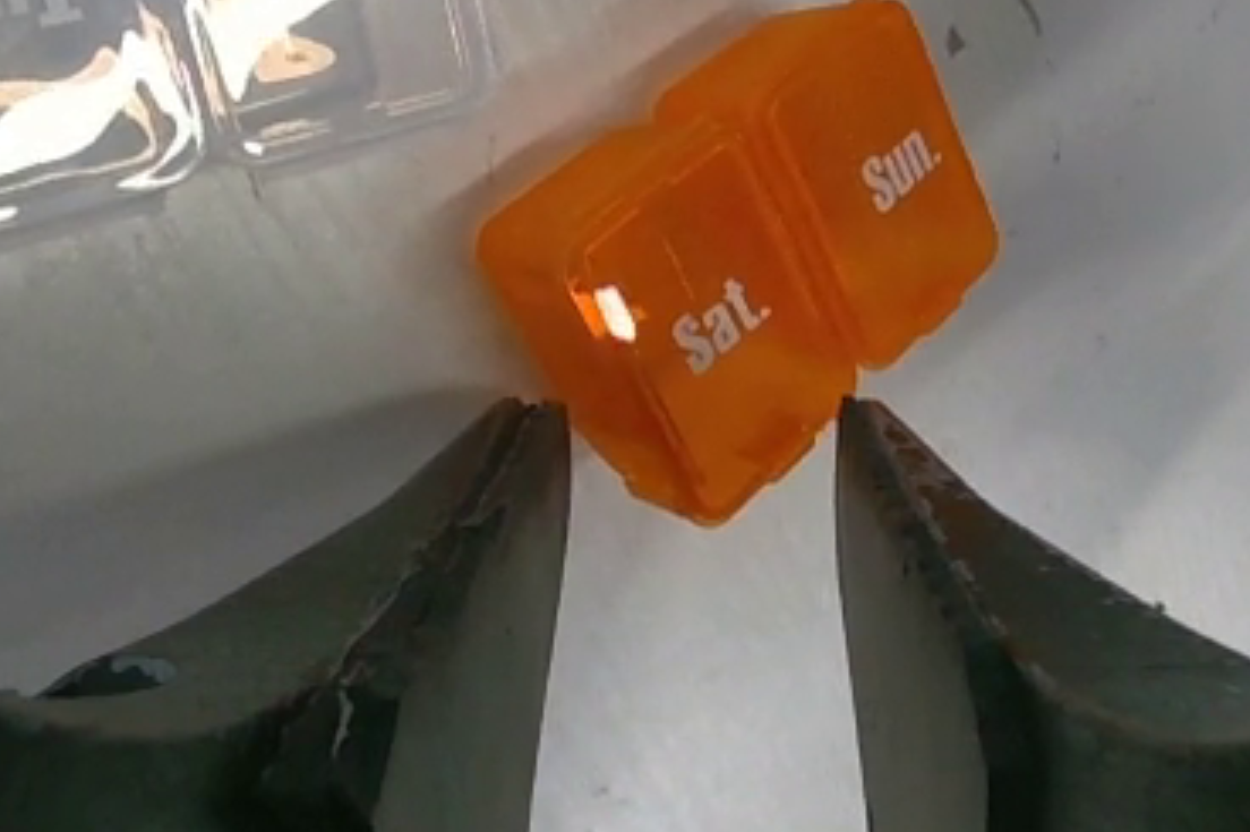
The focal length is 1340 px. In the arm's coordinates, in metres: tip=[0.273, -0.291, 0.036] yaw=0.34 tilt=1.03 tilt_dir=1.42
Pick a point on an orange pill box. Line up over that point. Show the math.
Orange pill box: pixel (704, 273)
Where the gripper would land: (695, 429)
Gap right in the image ≈ -0.003 m
Gap up in the image ≈ 0.017 m
Image right, in the arm's axes = (cos(yaw), sin(yaw)) = (cos(0.34), sin(0.34)) = (0.943, 0.333)
Image up, in the arm's axes = (-sin(yaw), cos(yaw)) = (-0.333, 0.943)
Move = gap right × image right + gap up × image up = -0.003 × (0.943, 0.333) + 0.017 × (-0.333, 0.943) = (-0.008, 0.015) m
Target = tip + move = (0.273, -0.291) + (-0.008, 0.015) = (0.265, -0.276) m
Length of the move = √((-0.008)² + 0.015²) = 0.017 m
Already lined up (within 0.02 m)? 0.017 < 0.02, so yes
